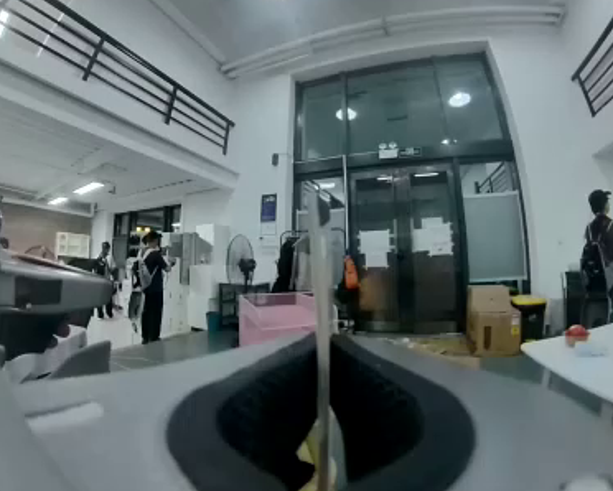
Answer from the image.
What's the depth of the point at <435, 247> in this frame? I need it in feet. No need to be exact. roughly 11 feet
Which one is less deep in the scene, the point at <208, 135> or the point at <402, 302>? the point at <402, 302>
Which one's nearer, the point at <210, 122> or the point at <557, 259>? the point at <557, 259>
